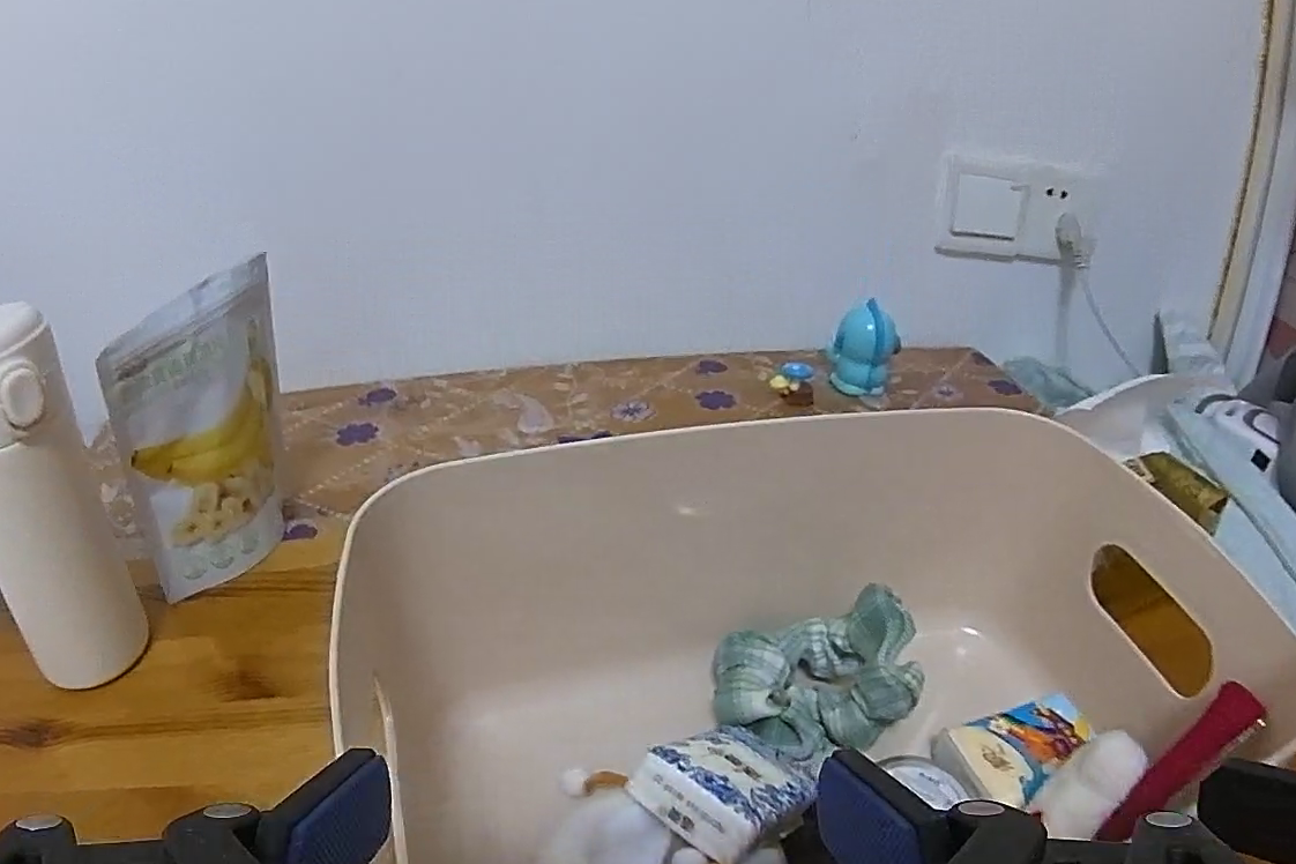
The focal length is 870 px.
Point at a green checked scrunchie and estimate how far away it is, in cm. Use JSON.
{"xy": [813, 669], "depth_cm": 33.9}
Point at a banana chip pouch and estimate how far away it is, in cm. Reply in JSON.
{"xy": [201, 438], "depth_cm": 39.6}
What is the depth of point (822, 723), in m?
0.33
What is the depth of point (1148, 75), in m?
0.58
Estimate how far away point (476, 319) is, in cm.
62.0
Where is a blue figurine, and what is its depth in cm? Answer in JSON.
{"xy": [865, 351], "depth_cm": 59.4}
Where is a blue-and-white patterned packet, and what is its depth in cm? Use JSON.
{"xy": [721, 796], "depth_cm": 26.8}
